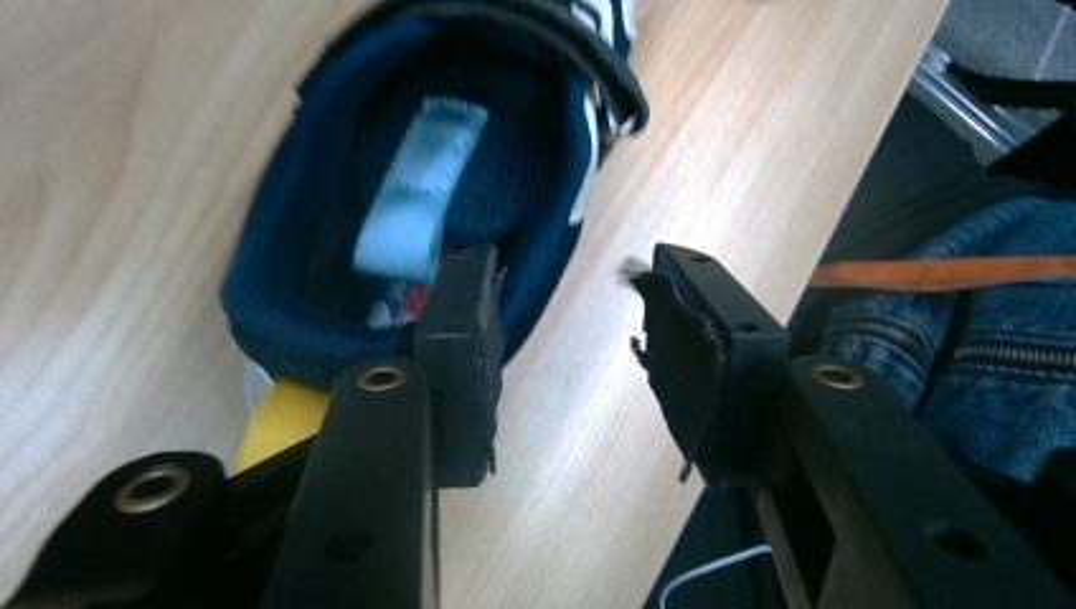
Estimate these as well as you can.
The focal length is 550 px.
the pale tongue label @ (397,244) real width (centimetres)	1.8
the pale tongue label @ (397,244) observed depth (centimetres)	13.8
